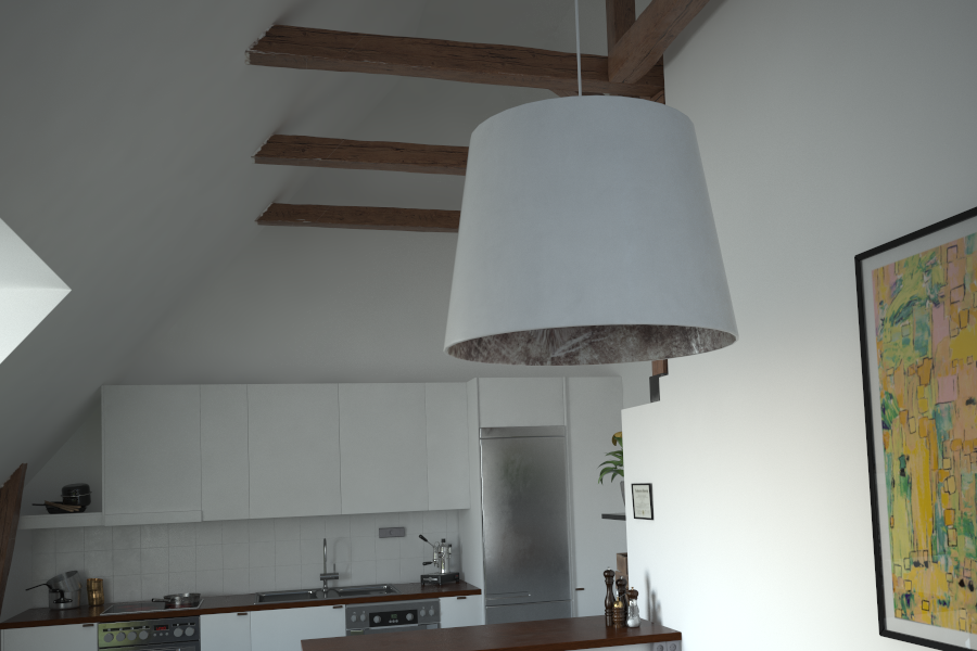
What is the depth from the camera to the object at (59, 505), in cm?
633.6
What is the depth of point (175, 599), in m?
6.330
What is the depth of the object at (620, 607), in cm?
467.3
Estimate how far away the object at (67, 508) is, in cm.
631.9
